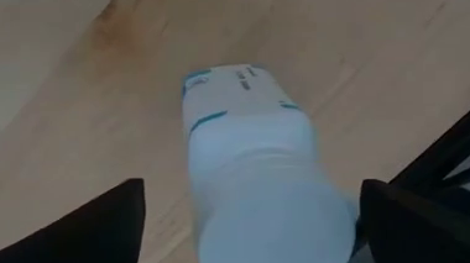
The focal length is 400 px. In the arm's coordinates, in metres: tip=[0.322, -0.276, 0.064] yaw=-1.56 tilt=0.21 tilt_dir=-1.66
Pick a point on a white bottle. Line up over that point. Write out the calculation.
White bottle: pixel (255, 194)
Where the gripper would land: (257, 199)
Gap right in the picture ≈ -0.004 m
Gap up in the picture ≈ 0.010 m
Picture right, in the arm's axes = (cos(yaw), sin(yaw)) = (cos(-1.56), sin(-1.56)) = (0.011, -1.000)
Picture up, in the arm's axes = (-sin(yaw), cos(yaw)) = (1.000, 0.011)
Move = gap right * picture right + gap up * picture up = -0.004 * (0.011, -1.000) + 0.010 * (1.000, 0.011) = (0.010, 0.004) m
Goal = tip + move = (0.322, -0.276) + (0.010, 0.004) = (0.332, -0.272) m
Length of the move = sqrt(0.010^2 + 0.004^2) = 0.011 m
Lined up already (within 0.02 m)? 0.011 < 0.02, so yes
